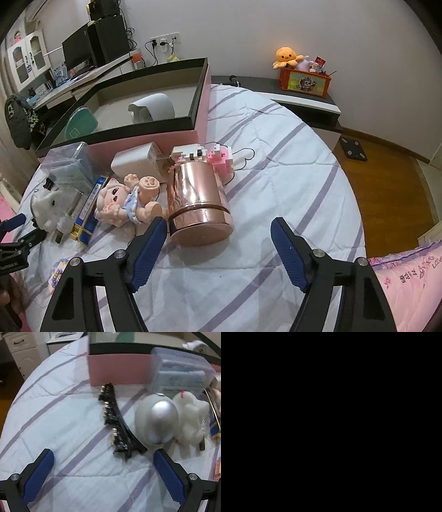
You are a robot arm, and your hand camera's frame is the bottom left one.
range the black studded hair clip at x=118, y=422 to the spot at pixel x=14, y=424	12.1 centimetres
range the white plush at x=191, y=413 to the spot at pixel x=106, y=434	8.2 centimetres
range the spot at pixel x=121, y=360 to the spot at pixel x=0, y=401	152.7 centimetres
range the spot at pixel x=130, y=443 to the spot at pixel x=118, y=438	1.3 centimetres
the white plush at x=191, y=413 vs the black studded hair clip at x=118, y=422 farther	The black studded hair clip
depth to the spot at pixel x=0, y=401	102.3 centimetres
